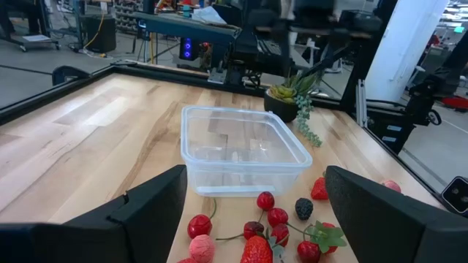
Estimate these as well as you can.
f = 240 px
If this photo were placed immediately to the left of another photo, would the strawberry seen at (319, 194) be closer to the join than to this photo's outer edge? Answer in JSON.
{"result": "yes"}
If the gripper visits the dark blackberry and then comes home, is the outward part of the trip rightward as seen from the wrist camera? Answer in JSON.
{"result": "yes"}
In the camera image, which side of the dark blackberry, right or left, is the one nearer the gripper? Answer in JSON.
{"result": "left"}
